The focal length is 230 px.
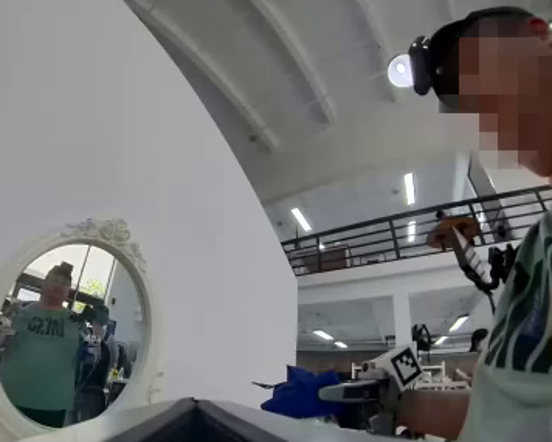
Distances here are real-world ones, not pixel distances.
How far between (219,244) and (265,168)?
17.272ft

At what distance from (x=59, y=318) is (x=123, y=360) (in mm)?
254

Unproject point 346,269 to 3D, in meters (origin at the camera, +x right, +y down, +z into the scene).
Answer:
(1.260, 0.799, 4.229)

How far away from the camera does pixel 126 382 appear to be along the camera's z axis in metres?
0.509

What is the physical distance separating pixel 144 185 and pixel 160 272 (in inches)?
14.35

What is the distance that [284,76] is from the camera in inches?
195.45

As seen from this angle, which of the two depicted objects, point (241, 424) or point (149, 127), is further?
point (149, 127)

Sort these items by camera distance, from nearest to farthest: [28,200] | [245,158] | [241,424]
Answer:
[241,424]
[28,200]
[245,158]

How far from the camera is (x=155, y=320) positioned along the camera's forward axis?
656mm

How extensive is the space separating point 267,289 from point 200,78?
16.965 ft

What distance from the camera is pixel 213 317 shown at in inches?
38.39

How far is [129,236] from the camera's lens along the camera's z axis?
651 mm

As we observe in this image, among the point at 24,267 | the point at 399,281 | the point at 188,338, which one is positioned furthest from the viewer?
the point at 399,281

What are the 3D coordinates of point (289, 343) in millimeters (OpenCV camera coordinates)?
(152, 963, 1759)

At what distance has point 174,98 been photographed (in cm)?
129.0

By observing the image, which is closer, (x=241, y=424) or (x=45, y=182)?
(x=241, y=424)

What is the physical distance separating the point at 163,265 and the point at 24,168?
0.586m

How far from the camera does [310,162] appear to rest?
6.083m

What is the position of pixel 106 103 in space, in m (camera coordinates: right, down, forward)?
(-0.647, -0.543, 0.801)

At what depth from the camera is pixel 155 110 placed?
1088mm

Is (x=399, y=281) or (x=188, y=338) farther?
(x=399, y=281)

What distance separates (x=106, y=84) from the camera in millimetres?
831

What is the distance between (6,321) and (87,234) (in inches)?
13.07
